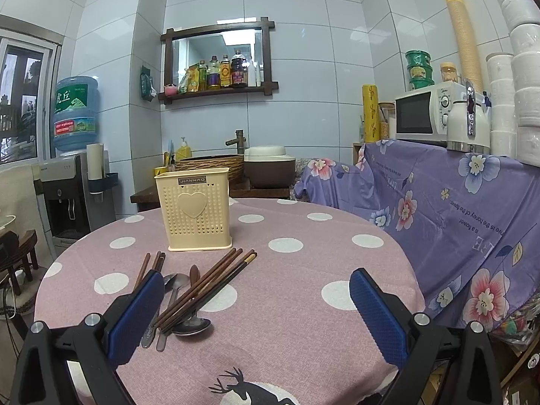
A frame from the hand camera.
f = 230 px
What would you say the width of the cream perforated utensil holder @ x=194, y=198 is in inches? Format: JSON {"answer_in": 5.3}
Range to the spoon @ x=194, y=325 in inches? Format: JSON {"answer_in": 9.1}
